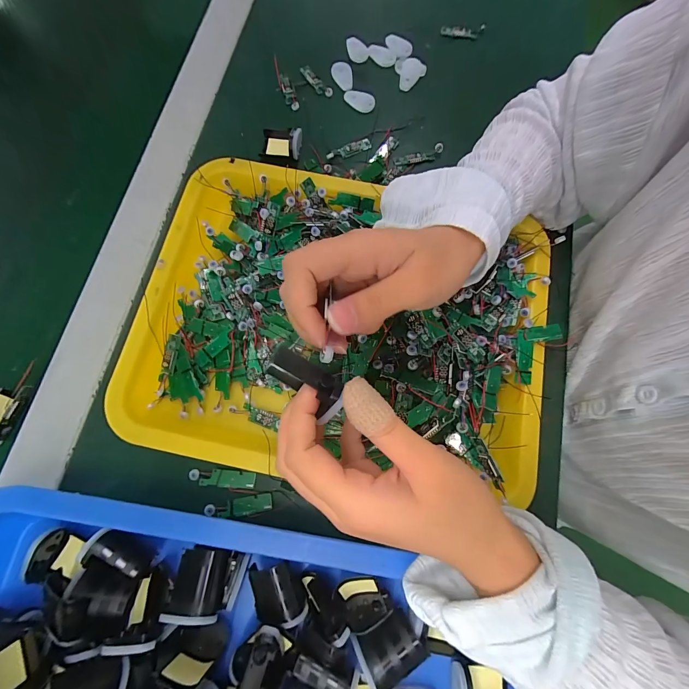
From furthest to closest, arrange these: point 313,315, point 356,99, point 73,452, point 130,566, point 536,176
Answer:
1. point 356,99
2. point 73,452
3. point 536,176
4. point 130,566
5. point 313,315

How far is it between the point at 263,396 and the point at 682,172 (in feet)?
1.023

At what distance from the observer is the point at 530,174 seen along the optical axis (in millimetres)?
237

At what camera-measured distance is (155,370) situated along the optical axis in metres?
0.273

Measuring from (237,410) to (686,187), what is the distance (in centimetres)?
33.1

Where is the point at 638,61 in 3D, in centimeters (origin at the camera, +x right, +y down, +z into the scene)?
(17.1, -16.5, 18.7)

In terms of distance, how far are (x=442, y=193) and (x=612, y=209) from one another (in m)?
0.138

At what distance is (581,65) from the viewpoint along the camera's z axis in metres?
0.226

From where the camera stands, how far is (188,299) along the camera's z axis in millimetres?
284

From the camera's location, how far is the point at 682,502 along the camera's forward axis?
0.643ft

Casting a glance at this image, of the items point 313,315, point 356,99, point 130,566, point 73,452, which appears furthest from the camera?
point 356,99

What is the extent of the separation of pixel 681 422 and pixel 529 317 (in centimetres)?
11.1

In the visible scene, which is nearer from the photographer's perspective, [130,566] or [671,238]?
[671,238]

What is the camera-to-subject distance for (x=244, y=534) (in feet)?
0.714

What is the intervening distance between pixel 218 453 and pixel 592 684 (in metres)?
0.242

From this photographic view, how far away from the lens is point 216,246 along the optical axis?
298 millimetres

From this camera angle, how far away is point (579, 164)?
0.774 ft

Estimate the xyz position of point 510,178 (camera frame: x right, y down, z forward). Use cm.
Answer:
(11.6, -11.6, 22.5)

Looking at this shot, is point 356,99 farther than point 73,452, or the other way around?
point 356,99

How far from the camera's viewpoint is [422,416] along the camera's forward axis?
0.248 meters

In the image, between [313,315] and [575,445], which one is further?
[575,445]

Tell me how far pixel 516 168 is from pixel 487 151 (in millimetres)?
25

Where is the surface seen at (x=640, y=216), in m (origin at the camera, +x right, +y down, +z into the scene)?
(0.193, -0.083, 0.209)
